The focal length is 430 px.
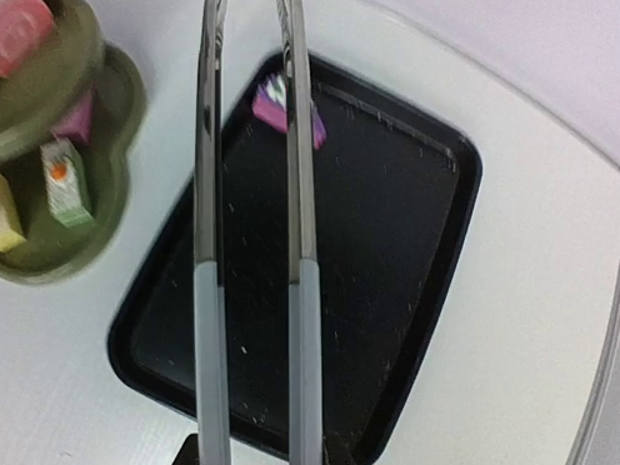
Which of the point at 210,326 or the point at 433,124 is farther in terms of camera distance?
the point at 433,124

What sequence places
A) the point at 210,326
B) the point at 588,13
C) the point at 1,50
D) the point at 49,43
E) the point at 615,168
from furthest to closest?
the point at 615,168, the point at 588,13, the point at 49,43, the point at 1,50, the point at 210,326

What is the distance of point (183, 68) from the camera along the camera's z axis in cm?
39.6

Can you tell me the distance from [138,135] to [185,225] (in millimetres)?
100

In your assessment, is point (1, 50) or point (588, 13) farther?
point (588, 13)

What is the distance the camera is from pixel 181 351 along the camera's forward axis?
328 millimetres

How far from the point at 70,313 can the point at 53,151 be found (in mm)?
138

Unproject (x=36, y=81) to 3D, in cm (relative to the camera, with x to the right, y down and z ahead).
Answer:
(-17.1, -9.7, 22.3)

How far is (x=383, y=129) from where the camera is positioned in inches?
16.65

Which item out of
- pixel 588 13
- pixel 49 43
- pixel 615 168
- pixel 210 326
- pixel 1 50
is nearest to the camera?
pixel 210 326

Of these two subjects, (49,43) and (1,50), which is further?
(49,43)

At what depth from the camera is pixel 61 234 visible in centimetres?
32.4

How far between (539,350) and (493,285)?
0.091 meters

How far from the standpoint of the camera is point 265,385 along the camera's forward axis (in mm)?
336

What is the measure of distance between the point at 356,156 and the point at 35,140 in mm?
284

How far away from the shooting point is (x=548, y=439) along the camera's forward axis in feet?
1.237

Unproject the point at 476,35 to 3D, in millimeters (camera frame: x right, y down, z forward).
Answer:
(208, -237, 462)

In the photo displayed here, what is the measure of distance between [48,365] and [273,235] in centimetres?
22.6

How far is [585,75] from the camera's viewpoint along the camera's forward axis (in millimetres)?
431

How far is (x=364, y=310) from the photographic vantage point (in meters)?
0.370

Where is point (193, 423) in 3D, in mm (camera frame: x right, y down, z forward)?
(-92, 155, 316)

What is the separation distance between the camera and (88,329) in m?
0.316

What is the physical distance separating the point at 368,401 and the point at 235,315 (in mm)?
136
